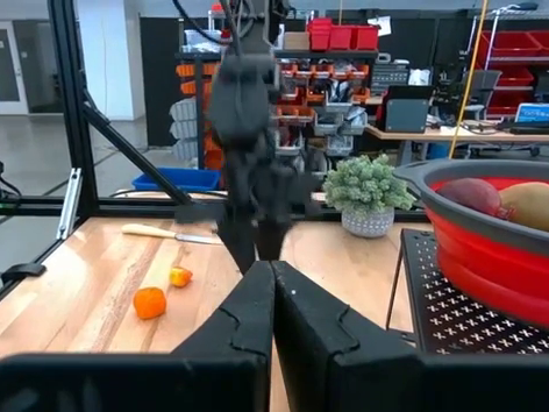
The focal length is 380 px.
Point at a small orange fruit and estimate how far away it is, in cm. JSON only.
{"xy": [149, 302], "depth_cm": 48.0}
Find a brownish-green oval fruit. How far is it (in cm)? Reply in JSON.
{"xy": [534, 203], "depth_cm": 28.6}
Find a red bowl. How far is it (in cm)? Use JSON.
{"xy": [526, 269], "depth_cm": 22.5}
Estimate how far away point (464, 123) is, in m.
2.477
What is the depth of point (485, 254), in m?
0.241
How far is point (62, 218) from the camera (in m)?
0.725
